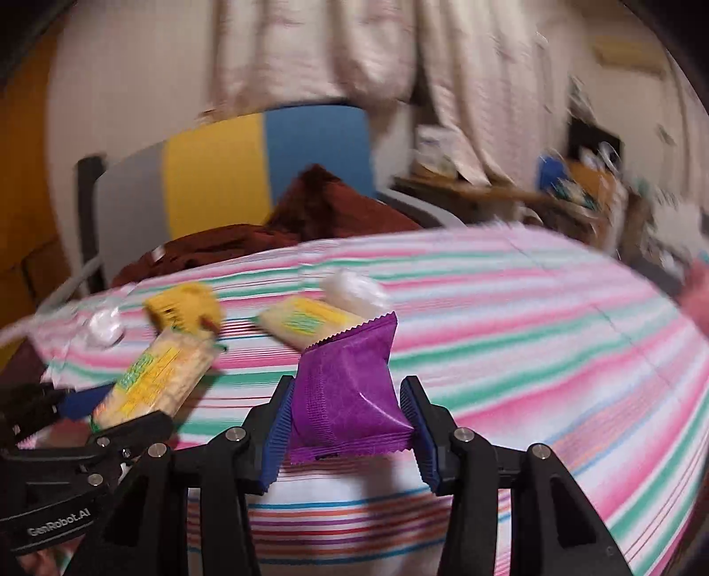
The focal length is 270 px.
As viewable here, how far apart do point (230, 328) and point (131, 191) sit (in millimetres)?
930

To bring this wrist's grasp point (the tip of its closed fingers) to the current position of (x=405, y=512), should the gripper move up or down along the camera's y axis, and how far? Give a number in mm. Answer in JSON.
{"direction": "down", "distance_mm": 59}

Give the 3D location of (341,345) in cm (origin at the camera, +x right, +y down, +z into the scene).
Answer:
(-0.3, 1.6, 11.9)

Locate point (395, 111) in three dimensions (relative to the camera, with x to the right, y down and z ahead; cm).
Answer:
(22.2, -92.9, 101.4)

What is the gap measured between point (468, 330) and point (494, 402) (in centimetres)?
7.8

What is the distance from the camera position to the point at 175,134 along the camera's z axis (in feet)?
2.663

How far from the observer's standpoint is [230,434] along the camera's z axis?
74 mm

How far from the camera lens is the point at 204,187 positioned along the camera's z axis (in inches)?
29.68

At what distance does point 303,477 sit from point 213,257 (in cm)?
78.2

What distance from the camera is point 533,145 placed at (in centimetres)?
106.1

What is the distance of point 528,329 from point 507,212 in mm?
936

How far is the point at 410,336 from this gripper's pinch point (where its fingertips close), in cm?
10.1

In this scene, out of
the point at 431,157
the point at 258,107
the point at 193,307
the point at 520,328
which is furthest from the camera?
the point at 431,157

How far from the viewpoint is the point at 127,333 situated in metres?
0.235

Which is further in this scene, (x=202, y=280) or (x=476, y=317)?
(x=202, y=280)

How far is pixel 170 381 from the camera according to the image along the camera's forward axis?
0.131 meters

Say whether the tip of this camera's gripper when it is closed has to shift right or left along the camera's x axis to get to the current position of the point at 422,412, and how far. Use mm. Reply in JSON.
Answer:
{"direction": "right", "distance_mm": 25}

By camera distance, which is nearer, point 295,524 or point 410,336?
point 295,524

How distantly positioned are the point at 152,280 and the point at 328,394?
414 mm

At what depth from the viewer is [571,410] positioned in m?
0.128

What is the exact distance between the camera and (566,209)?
103.6cm

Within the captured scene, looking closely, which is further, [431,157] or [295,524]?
[431,157]

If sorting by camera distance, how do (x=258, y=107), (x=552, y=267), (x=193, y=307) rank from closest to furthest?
(x=193, y=307) < (x=552, y=267) < (x=258, y=107)

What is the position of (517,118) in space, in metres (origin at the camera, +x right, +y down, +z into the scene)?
(0.877, -0.993, 0.939)

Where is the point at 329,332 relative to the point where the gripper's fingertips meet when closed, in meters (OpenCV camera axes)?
(-0.014, -0.020, 0.067)

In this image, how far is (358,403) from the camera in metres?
0.096

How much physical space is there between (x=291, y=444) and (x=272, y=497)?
1.67 inches
